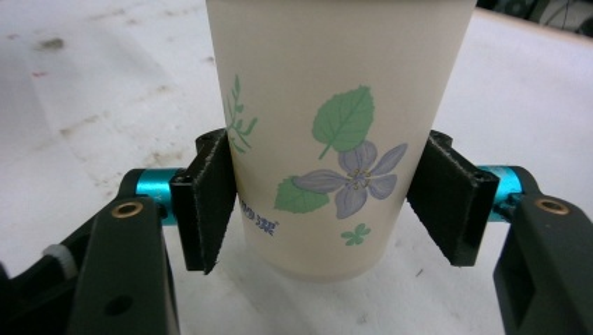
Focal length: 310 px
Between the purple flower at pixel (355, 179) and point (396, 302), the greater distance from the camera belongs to point (396, 302).
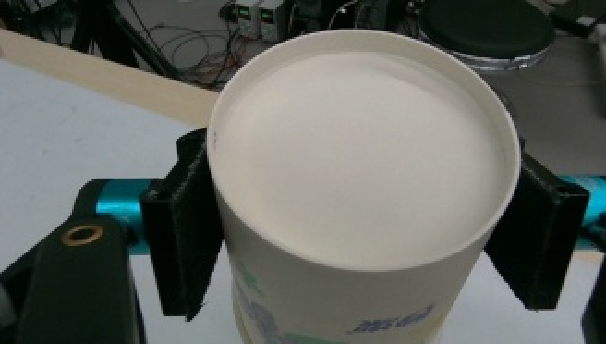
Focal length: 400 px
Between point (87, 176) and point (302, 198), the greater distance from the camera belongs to point (87, 176).
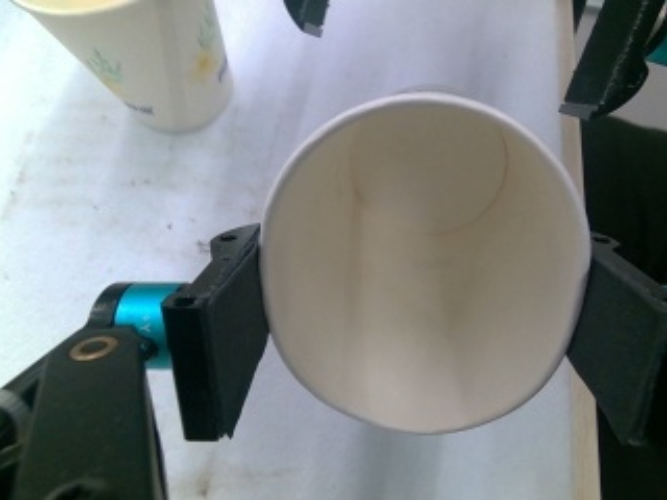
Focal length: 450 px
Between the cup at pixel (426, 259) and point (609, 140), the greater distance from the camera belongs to point (609, 140).
